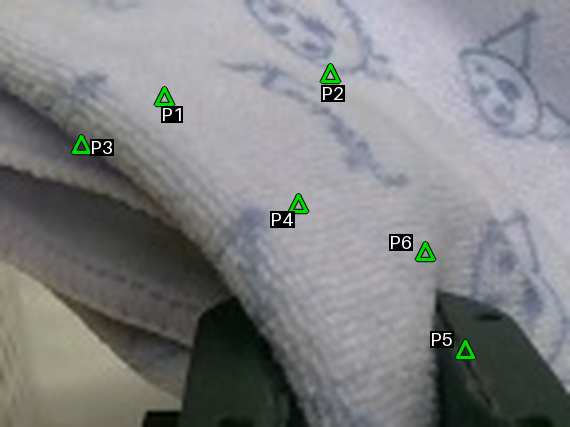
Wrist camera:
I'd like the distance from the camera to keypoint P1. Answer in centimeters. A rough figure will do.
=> 9 cm
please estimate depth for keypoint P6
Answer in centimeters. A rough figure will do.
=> 11 cm
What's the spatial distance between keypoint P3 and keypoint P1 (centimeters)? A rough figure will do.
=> 1 cm
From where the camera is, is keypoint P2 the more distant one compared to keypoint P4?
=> Yes
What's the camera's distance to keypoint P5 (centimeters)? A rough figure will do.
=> 9 cm
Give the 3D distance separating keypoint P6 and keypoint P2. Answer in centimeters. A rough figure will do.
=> 4 cm
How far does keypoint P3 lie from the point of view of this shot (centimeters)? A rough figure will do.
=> 10 cm
